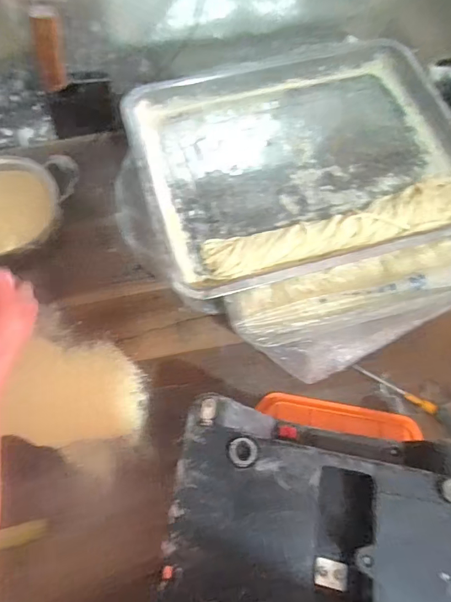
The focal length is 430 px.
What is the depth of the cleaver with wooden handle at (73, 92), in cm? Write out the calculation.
Endpoints: (47, 4), (88, 135)
True size ≈ 19.8 cm
Size in pixels = √((88 − 47)² + (135 − 4)²) = 137 px
Depth = focal length × true size / size in pixels = 430 × 19.8 / 137 = 62.1 cm
